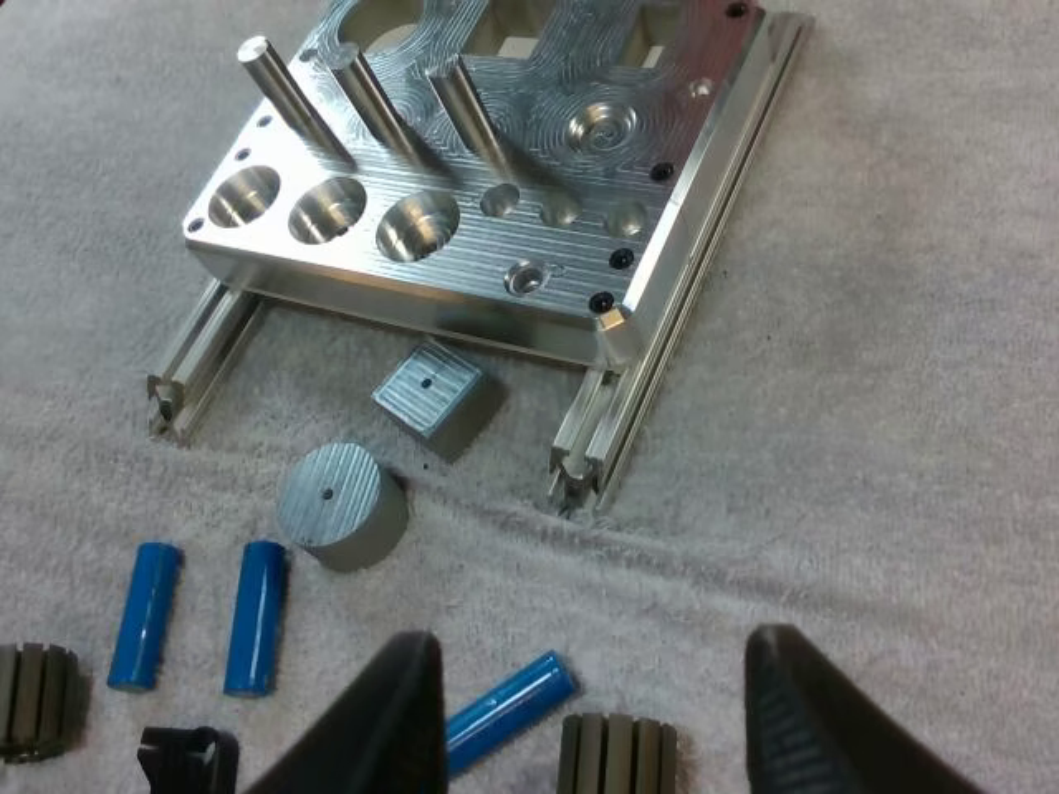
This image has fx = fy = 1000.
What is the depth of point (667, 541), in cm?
40.3
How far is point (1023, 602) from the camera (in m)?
0.353
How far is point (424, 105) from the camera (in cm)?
49.3
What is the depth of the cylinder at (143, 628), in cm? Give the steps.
Real size ≈ 6.6 cm
Edges: (129, 690), (162, 545)
Size in pixels = √((162 − 129)² + (690 − 545)²) = 149 px
Distance = focal length × real size ÷ size in pixels = 1000 × 6.6 ÷ 149 = 44.3 cm
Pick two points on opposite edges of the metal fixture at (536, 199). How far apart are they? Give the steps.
Real size ≈ 23.4 cm
Edges: (261, 85), (705, 270)
Size in pixels = √((705 − 261)² + (270 − 85)²) = 481 px
